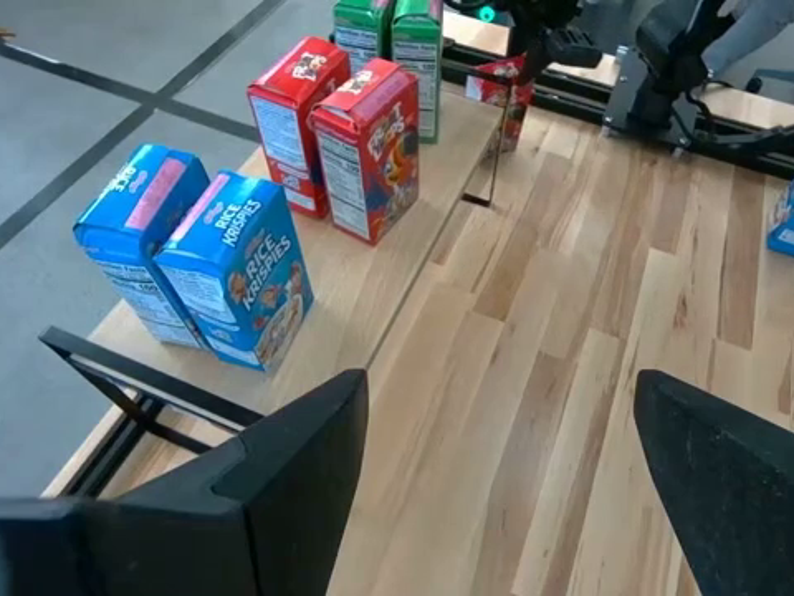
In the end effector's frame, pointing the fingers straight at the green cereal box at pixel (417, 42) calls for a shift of 4.6cm to the left and 10.6cm up.
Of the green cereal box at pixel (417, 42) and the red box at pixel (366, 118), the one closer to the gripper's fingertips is the red box.
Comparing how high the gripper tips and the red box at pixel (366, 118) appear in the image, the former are lower.
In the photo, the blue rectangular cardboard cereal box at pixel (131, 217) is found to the left of the gripper.
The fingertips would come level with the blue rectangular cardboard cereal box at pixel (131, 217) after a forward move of 19.5cm.
